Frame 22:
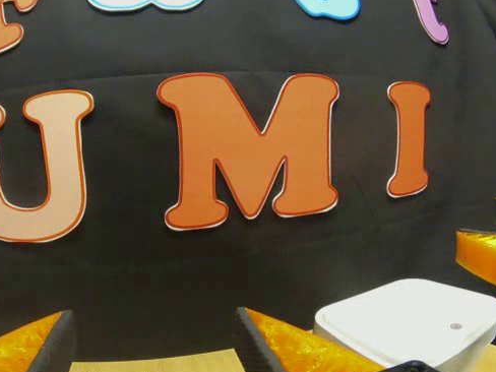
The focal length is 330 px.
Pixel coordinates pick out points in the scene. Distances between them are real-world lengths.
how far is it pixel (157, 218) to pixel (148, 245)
5.8 cm.
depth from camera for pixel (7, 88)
44.7 cm.
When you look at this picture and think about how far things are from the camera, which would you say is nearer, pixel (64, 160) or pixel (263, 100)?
Pixel (64, 160).
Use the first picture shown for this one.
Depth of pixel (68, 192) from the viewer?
49.9 cm.
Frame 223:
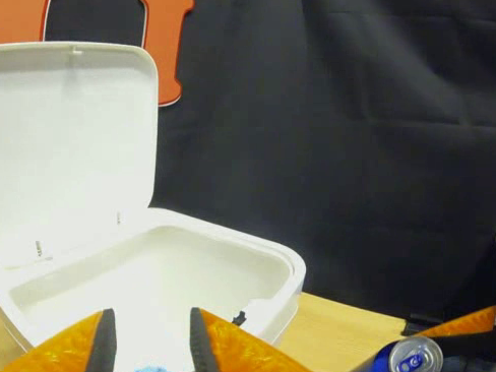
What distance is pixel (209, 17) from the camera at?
45.6 cm.
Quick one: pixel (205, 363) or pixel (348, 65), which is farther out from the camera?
Pixel (348, 65).
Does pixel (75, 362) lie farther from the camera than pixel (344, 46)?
No.
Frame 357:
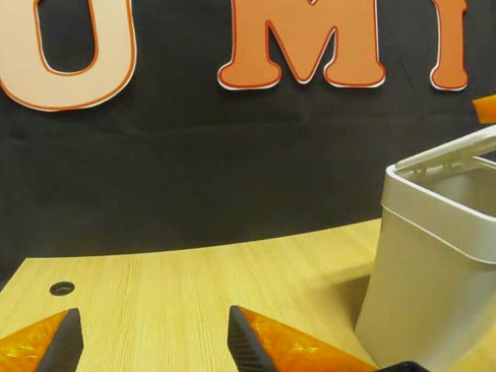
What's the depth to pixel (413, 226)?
32.1 cm.
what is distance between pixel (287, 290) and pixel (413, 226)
30.8 cm.
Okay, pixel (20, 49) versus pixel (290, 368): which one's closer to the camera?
Pixel (290, 368).
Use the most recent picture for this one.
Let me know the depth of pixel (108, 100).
48.5 cm.
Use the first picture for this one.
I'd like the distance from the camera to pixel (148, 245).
55.4 cm.
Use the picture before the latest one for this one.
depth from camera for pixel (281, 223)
69.3 cm.
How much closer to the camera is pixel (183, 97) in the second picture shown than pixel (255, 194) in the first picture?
10.5 cm.
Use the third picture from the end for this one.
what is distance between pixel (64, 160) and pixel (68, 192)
6.6 cm.
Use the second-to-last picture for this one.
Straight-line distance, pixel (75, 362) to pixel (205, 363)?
4.4 cm.
